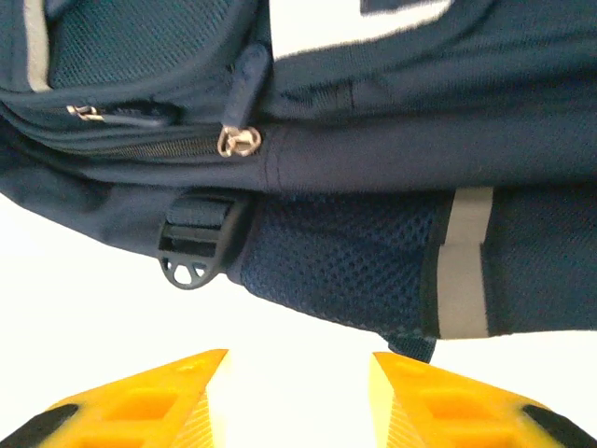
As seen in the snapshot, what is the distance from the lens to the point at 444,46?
100mm

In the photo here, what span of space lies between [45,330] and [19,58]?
19.3 cm

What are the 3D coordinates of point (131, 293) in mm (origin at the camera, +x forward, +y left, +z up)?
(227, 104, -41)

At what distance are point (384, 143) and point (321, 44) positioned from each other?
0.037 meters

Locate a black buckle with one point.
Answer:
(192,247)

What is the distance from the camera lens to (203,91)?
136 mm

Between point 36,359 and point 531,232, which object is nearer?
point 531,232

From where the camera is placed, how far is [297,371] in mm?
188

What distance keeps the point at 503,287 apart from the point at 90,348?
25.2 cm

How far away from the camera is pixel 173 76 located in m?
0.132

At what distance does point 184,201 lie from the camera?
139mm

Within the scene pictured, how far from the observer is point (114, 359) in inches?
9.35

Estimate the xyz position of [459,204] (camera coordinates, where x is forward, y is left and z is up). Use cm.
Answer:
(10.8, -4.7, 0.7)

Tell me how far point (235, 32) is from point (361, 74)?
46 mm

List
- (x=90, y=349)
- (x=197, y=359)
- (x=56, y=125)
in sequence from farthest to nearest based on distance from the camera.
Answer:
1. (x=90, y=349)
2. (x=56, y=125)
3. (x=197, y=359)

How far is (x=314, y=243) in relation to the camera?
121mm

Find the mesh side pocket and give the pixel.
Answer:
(345, 261)

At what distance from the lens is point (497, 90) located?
0.101 meters

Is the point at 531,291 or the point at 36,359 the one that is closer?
the point at 531,291
